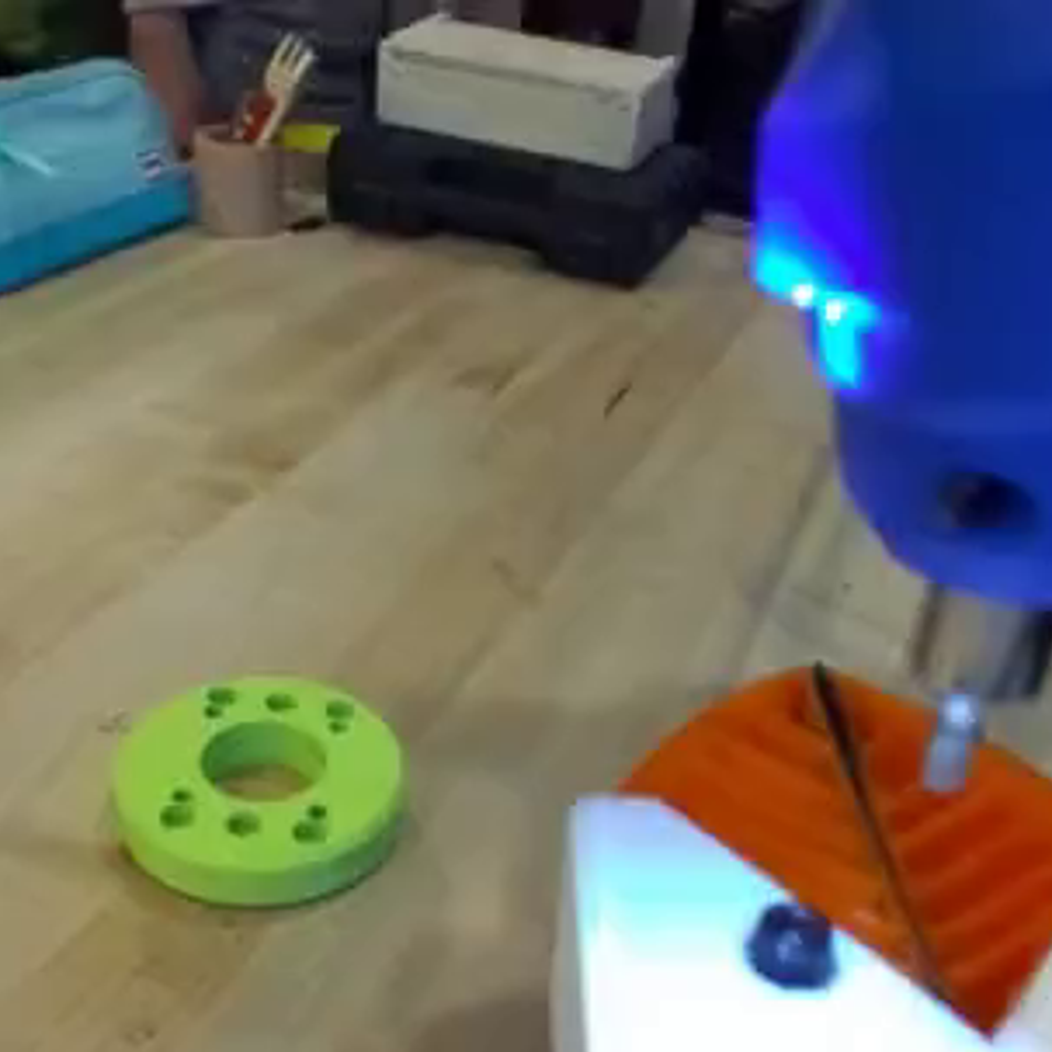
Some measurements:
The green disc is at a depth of 358 millimetres.
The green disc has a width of 83 millimetres.
